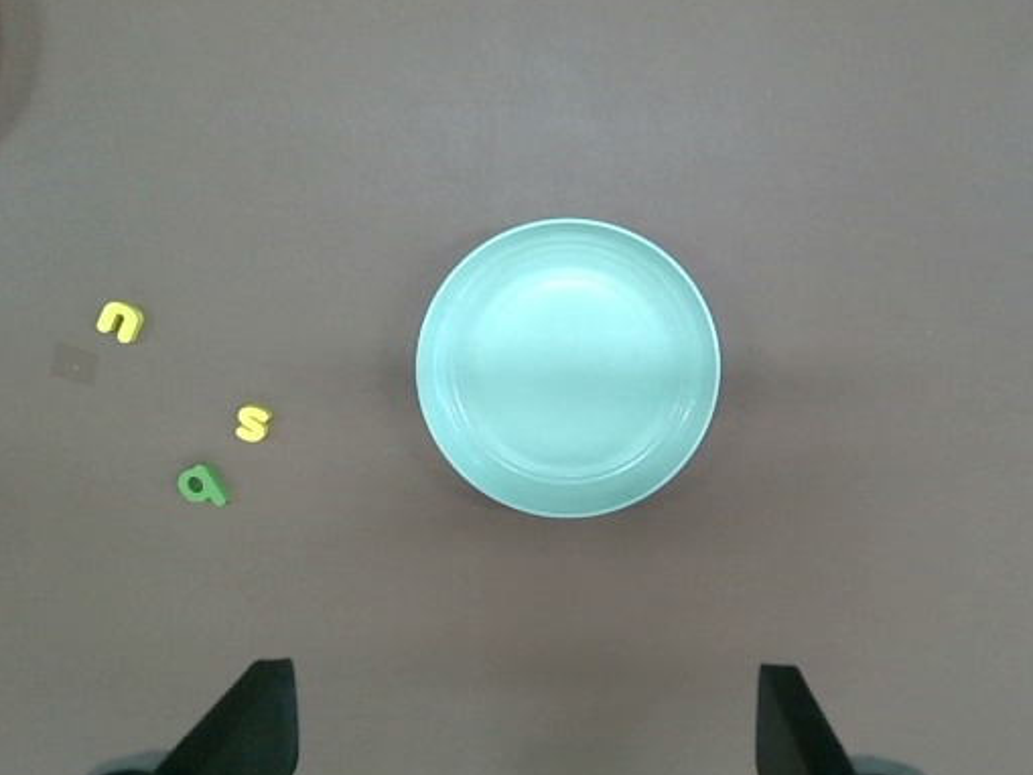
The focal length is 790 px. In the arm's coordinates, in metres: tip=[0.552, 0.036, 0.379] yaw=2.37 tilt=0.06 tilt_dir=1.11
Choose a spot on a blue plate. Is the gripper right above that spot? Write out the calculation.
Blue plate: pixel (567, 356)
Where the gripper would land: (555, 391)
Offset right in the image ≈ 0.007 m
Offset up in the image ≈ 0.024 m
Image right, in the arm's axes = (cos(yaw), sin(yaw)) = (cos(2.37), sin(2.37)) = (-0.717, 0.697)
Image up, in the arm's axes = (-sin(yaw), cos(yaw)) = (-0.697, -0.717)
Move = offset right * image right + offset up * image up = 0.007 * (-0.717, 0.697) + 0.024 * (-0.697, -0.717) = (-0.022, -0.012) m
New position = tip + move = (0.552, 0.036) + (-0.022, -0.012) = (0.530, 0.024) m
Distance to move = sqrt((-0.022)^2 + (-0.012)^2) = 0.025 m
Lined up (within 0.02 m)? 0.025 >= 0.02, so no
